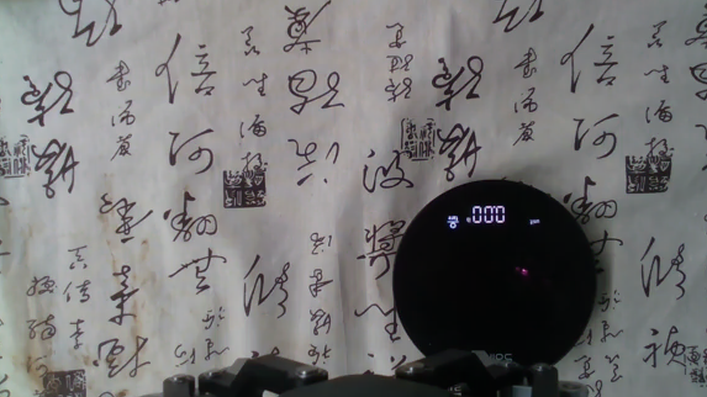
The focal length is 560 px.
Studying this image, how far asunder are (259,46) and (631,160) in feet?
0.952

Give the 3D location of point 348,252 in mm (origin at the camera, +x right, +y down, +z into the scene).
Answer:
(-4, 40, 418)

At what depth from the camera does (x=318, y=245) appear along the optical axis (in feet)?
1.375

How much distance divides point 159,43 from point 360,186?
183 millimetres

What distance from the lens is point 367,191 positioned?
16.36 inches

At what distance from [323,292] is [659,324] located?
25.6cm

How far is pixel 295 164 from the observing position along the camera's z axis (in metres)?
0.422

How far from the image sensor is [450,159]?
418mm

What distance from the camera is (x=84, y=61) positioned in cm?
42.2

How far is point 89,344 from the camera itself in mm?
425

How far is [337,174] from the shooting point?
0.418 m

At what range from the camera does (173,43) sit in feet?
1.377

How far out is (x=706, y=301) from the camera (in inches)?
16.51

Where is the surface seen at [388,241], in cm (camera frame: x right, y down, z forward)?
(2.6, 3.2, 41.8)

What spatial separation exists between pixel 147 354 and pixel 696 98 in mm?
453

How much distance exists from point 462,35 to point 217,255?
24.4cm

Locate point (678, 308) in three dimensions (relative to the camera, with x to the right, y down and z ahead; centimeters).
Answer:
(24.7, 8.4, 41.9)

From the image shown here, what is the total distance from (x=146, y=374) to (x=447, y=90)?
309 mm
